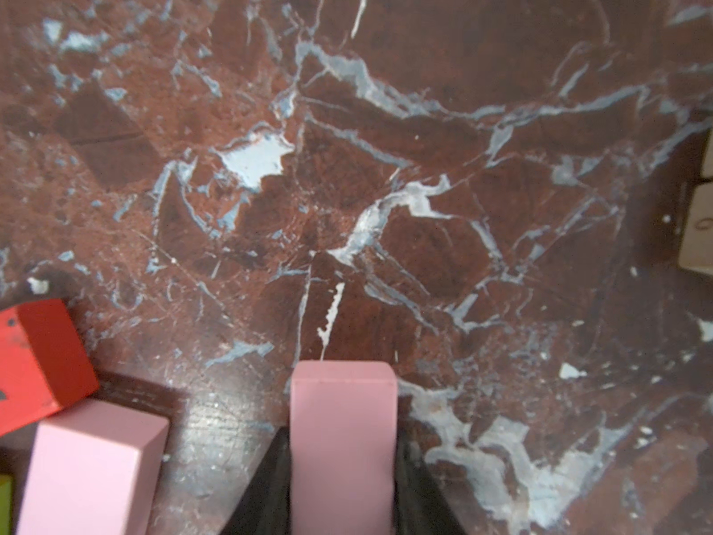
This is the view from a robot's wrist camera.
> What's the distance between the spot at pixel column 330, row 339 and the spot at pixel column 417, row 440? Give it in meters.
0.042 m.
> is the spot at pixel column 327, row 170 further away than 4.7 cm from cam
Yes.
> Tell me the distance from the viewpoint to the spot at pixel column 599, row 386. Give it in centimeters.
10.3 cm.
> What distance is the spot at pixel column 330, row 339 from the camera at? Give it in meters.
0.096 m.
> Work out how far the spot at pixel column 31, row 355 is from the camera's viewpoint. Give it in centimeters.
7.5 cm.
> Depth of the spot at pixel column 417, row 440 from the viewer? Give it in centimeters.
9.9 cm.
